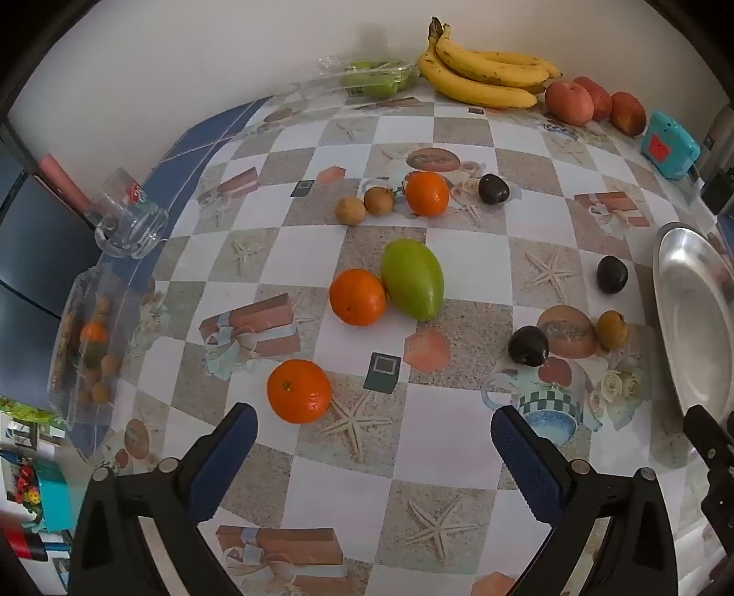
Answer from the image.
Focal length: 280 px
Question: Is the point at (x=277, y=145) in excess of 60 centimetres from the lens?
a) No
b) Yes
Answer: a)

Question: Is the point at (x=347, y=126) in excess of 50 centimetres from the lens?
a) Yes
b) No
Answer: b)

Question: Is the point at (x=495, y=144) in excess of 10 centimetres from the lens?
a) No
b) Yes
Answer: b)

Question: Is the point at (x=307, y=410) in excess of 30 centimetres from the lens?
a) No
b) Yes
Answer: a)

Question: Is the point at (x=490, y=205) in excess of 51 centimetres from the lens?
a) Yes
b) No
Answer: b)

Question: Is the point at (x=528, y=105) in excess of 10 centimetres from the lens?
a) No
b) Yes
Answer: b)

